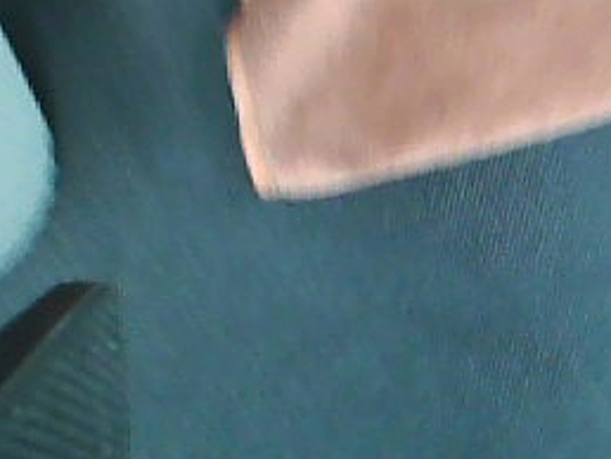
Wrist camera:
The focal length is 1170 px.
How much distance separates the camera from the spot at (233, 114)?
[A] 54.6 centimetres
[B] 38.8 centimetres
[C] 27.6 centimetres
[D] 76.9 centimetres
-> B
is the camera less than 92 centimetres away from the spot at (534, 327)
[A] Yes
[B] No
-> A
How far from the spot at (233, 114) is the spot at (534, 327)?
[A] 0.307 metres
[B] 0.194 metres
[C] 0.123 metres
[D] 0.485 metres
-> C
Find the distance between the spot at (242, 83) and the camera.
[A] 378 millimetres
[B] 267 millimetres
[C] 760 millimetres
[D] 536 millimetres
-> A
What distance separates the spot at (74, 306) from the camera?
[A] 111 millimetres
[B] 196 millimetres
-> A
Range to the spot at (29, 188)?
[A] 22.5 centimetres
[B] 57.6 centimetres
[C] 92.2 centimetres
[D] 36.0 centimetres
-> D
